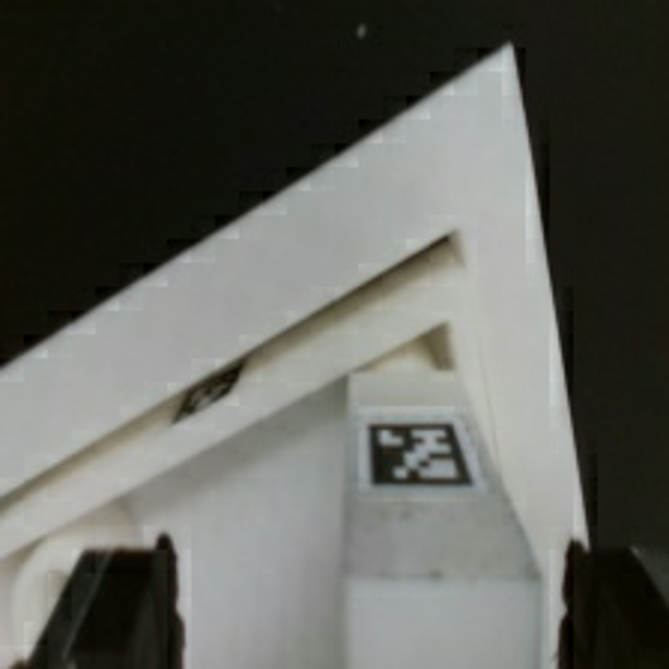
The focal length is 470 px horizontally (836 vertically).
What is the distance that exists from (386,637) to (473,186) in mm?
74

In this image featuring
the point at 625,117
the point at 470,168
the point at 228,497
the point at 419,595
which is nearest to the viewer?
the point at 419,595

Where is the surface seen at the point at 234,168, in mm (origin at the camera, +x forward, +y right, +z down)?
(155, -35, -30)

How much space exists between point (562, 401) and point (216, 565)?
0.121 metres

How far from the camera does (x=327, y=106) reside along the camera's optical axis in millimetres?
151

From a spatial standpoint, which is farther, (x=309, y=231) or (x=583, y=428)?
(x=583, y=428)

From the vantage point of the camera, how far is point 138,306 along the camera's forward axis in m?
0.135

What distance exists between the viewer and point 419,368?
14.0cm

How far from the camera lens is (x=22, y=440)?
0.145 metres

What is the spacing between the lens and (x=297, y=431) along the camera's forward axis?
0.541ft

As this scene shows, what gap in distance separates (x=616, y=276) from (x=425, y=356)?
0.067 meters

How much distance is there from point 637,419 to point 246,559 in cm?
13.8

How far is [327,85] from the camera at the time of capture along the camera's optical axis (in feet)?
0.493

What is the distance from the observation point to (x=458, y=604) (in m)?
0.075

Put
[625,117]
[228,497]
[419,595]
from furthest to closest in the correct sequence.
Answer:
[228,497] → [625,117] → [419,595]

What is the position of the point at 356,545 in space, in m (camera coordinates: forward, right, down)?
(0.082, 0.003, 0.021)

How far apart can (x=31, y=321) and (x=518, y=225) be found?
161mm

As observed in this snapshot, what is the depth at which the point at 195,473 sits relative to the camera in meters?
0.169

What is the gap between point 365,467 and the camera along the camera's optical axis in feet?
0.333

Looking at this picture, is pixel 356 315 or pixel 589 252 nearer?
pixel 356 315

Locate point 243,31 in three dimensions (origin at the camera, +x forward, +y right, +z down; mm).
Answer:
(150, -30, -53)

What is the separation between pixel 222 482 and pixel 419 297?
0.084 meters
